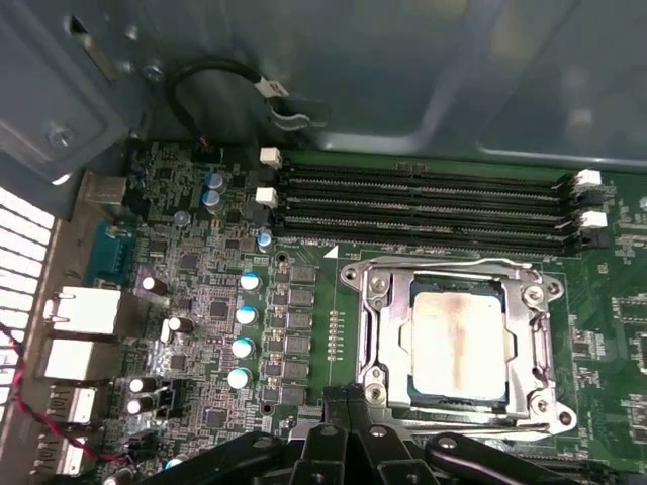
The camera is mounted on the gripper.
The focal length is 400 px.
What distance separates point <119, 98> from the silvery cpu cover seen at <534, 338> in cm?
About 19.1 cm.

Taking point <72, 43> as the reference, how far behind it is the silvery cpu cover seen at <534, 338> in depth in cm?
About 5.8 cm.

Tell me the distance between the camera and point <330, 267>. Give it in cm.
About 18.5 cm.

Camera-wise, point <38, 270> or point <637, 347>, which is closer?
Point <38, 270>.

Please give distance of point <330, 267> from point <221, 377>. Give it in cm.
About 6.7 cm.

